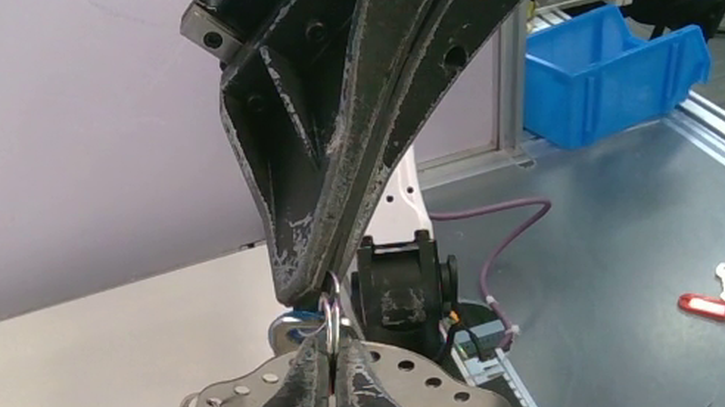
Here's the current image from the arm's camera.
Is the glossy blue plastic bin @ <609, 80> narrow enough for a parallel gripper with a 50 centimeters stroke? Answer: yes
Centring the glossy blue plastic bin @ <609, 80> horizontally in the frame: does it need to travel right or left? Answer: left
